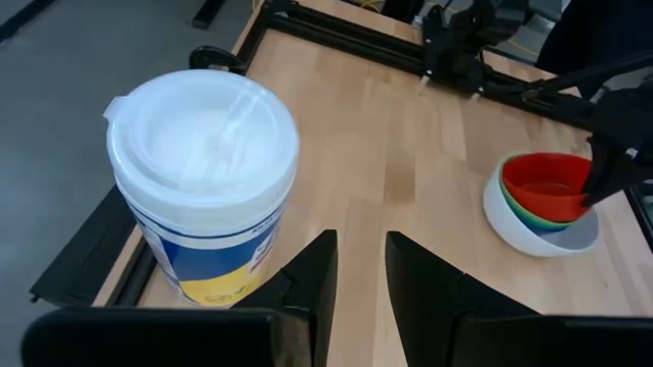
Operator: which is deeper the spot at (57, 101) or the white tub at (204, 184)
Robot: I'd go with the spot at (57, 101).
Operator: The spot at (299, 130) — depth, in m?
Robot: 0.49 metres or so.
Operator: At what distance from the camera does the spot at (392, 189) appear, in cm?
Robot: I'd say 47 centimetres.
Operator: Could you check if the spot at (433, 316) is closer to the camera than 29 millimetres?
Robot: no
